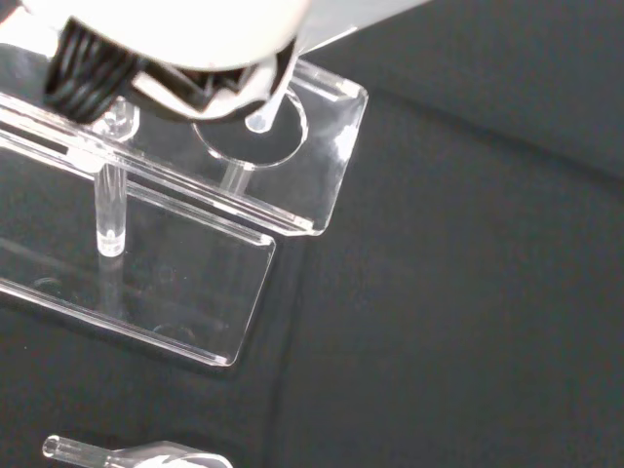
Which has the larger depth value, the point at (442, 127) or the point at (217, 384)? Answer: the point at (442, 127)
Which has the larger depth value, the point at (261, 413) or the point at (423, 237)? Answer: the point at (423, 237)
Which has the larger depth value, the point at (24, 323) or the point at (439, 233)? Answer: the point at (439, 233)
